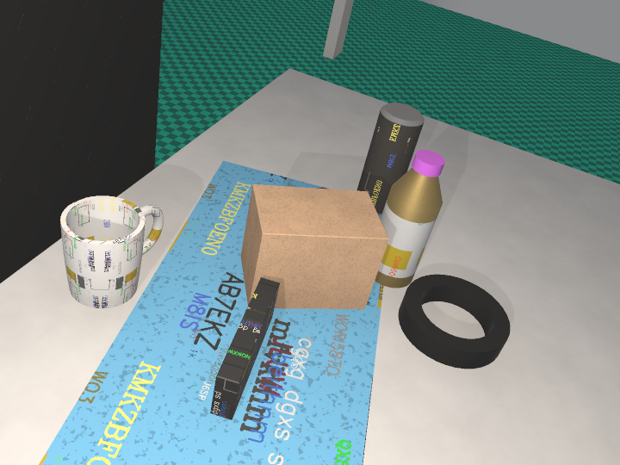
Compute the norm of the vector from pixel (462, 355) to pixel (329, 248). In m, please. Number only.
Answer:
0.163
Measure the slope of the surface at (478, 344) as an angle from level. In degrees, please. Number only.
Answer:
0
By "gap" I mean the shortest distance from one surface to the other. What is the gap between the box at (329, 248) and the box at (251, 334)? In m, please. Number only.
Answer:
0.006
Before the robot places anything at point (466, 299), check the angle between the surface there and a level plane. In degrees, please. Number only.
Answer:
90
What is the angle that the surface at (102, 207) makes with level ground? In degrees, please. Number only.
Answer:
89
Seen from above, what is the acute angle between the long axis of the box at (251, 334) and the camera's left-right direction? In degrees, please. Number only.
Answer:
78
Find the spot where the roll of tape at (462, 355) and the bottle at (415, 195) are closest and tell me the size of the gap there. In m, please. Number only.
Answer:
0.012
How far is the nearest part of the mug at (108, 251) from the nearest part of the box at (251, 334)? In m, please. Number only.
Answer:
0.109
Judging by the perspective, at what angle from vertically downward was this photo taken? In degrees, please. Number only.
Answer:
54
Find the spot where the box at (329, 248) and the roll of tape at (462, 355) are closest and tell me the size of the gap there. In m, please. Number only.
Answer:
0.036
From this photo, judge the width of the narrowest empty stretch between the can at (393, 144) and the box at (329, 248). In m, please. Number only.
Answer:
0.103
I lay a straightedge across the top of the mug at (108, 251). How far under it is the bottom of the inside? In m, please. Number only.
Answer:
0.075
